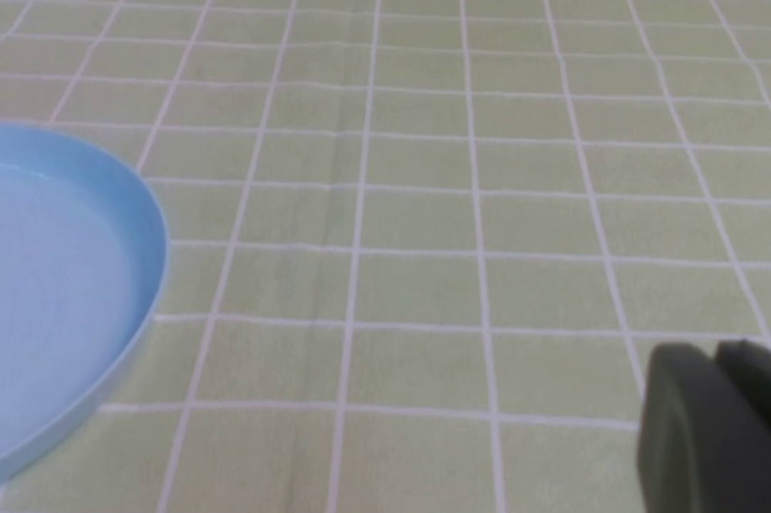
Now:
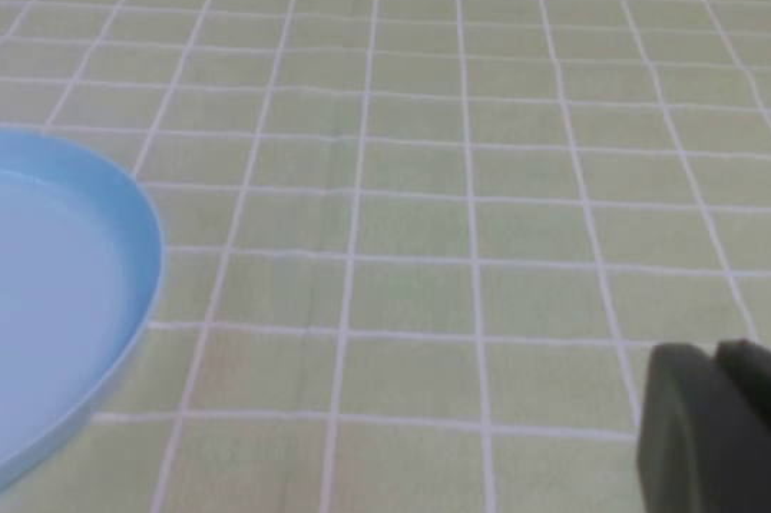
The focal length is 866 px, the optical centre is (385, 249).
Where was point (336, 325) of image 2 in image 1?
[342, 318]
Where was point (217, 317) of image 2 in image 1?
[222, 309]
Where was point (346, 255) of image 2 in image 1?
[351, 249]
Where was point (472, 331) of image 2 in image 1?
[479, 323]
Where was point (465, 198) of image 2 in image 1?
[470, 192]
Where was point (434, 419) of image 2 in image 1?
[442, 409]
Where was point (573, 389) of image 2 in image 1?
[581, 378]
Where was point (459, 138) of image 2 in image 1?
[463, 132]
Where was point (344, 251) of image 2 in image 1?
[349, 245]
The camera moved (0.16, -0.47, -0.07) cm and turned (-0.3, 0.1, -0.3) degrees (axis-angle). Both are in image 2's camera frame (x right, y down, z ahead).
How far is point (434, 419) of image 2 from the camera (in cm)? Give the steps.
Match in image 1: (442, 409)
Lens distortion: small
With the camera's turn undone = (442, 409) rotated by (0.3, -0.1, 0.3) degrees = (440, 405)
Disparity in y = 405 − 419 = -14 px
Pixels from centre = 405 − 249 = 156 px
Depth = (focal length × move down − pixels from centre × move ahead) ÷ disparity = (866 × (-0.47) − 156 × (-0.07)) ÷ (-14) = (-407.02 − (-10.92)) ÷ (-14) = -396.1 ÷ (-14) = 28.3 cm
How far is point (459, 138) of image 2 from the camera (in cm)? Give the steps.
Match in image 1: (463, 132)
Lens distortion: small
With the camera's turn undone = (463, 132) rotated by (0.3, -0.1, 0.3) degrees = (462, 128)
Disparity in y = 128 − 138 = -10 px
Pixels from centre = 128 − 249 = -121 px
Depth = (focal length × move down − pixels from centre × move ahead) ÷ disparity = (866 × (-0.47) − (-121) × (-0.07)) ÷ (-10) = (-407.02 − 8.47) ÷ (-10) = -415.49 ÷ (-10) = 41.5 cm
